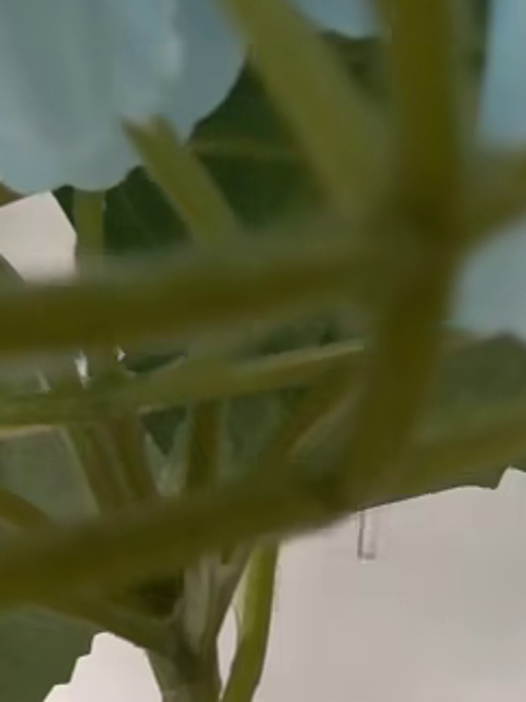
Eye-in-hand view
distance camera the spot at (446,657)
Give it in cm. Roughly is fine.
24 centimeters
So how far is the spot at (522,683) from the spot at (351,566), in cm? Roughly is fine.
6 centimeters
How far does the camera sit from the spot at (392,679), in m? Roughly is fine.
0.24 meters
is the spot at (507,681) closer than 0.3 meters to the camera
yes
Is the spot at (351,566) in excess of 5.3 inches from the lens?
yes
